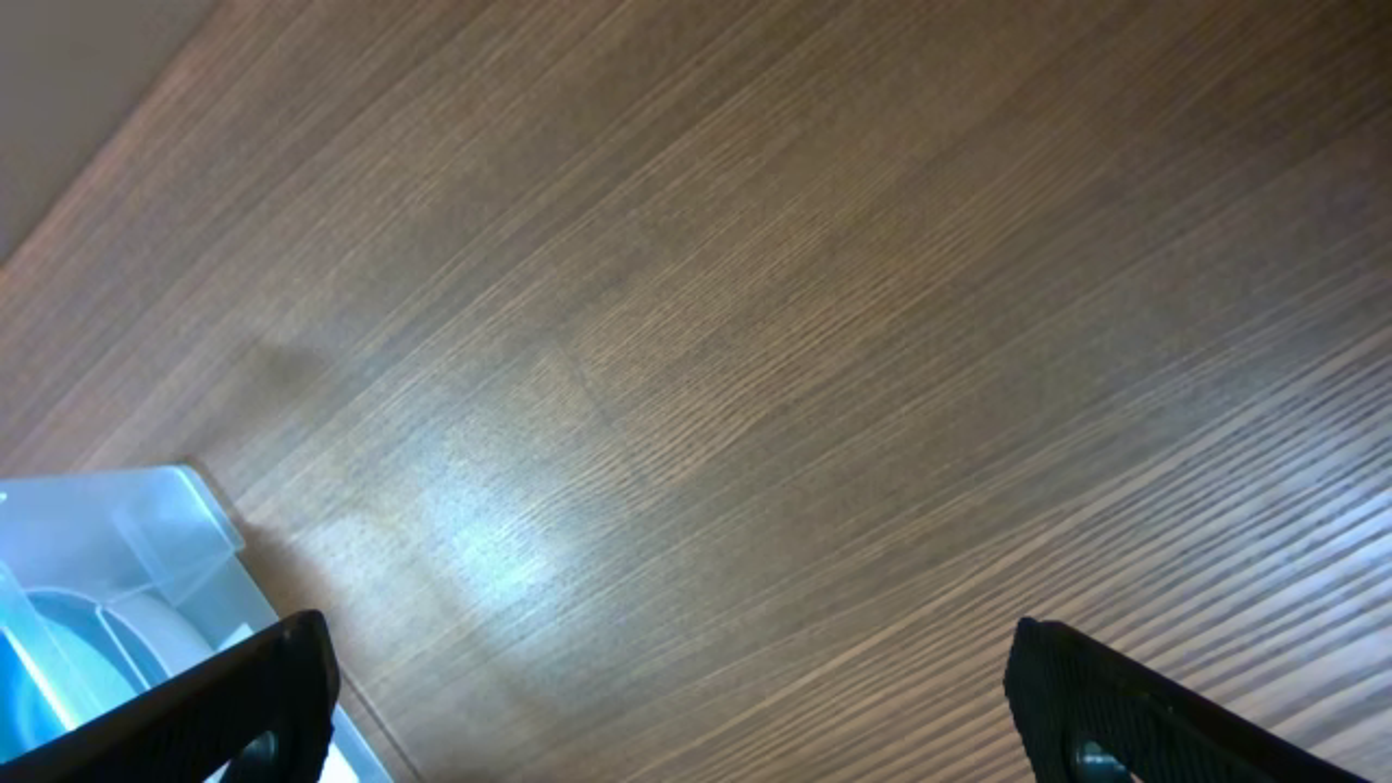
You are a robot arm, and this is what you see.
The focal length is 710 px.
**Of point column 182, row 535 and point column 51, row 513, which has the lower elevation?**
point column 182, row 535

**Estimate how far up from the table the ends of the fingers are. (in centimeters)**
26.6

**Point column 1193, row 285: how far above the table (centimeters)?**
0.0

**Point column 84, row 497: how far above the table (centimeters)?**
7.1

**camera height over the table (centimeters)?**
35.4

